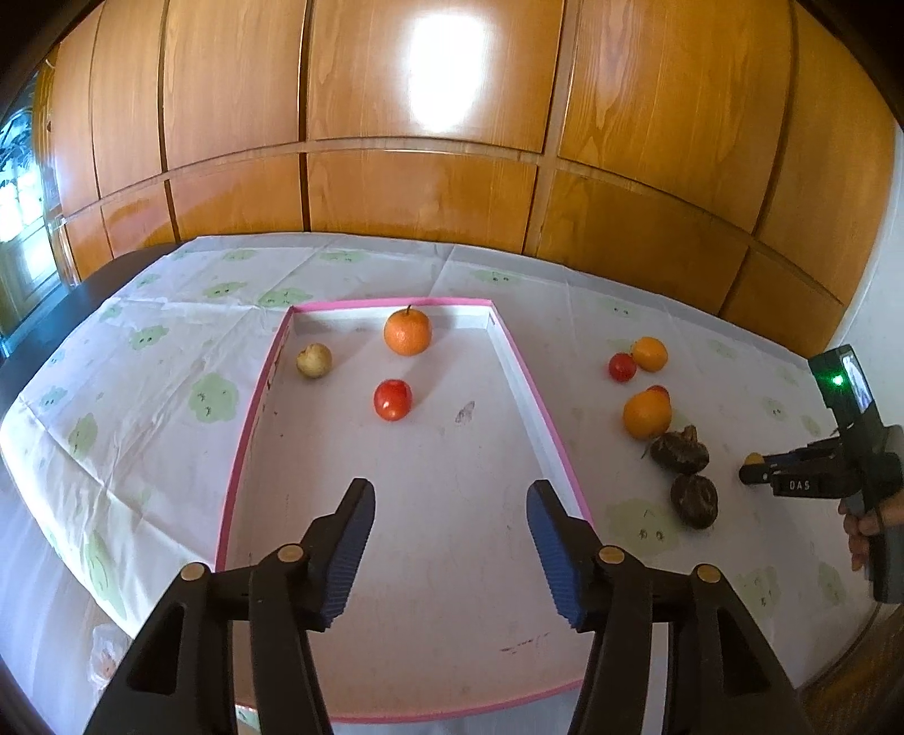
[request] Tell me the width of the red tomato at x=394, y=399 in the real world.
[reply] I'd put it at 2.6cm.
[request] Which object lies further away from the lens, the pink-rimmed tray at x=450, y=626 or the pale yellow fruit at x=315, y=360?
[reply] It's the pale yellow fruit.
[request] distance camera the red tomato at x=394, y=399
[reply] Depth: 22.2cm.
